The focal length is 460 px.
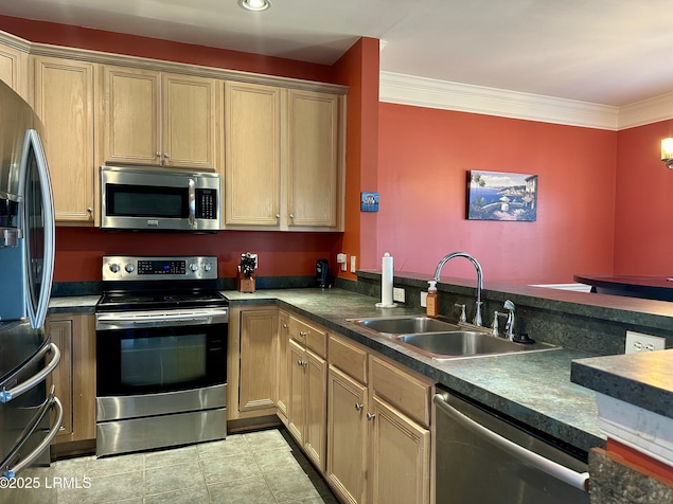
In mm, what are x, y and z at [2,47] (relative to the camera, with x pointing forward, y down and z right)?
(2601, -1154, -1879)

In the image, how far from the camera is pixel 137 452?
2.78 m

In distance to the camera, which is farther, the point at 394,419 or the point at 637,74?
the point at 637,74

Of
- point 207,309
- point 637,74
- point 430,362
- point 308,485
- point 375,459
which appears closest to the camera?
point 430,362

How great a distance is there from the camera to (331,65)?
3738mm

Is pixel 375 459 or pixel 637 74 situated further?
pixel 637 74

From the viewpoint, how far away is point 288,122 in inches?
133

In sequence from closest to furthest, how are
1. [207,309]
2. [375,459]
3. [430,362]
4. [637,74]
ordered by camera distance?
[430,362]
[375,459]
[207,309]
[637,74]

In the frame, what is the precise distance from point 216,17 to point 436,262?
271 centimetres

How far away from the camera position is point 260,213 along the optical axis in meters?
3.33

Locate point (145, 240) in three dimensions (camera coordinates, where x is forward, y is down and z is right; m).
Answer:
(3.31, -0.08, -1.36)

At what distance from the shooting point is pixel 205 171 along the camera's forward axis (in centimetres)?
318

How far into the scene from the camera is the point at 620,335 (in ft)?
4.81

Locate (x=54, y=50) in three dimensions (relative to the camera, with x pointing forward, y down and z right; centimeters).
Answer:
(278, -122, -170)

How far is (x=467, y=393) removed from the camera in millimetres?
1253

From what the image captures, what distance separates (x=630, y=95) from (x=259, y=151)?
12.3ft

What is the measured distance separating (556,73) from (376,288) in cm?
257

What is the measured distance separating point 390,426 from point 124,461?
1837 mm

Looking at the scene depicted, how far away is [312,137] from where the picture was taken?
11.3 feet

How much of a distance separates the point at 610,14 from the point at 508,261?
2.35 meters

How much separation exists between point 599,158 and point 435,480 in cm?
470

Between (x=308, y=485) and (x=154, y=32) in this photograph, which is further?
(x=154, y=32)

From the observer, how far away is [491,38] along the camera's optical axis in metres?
3.24
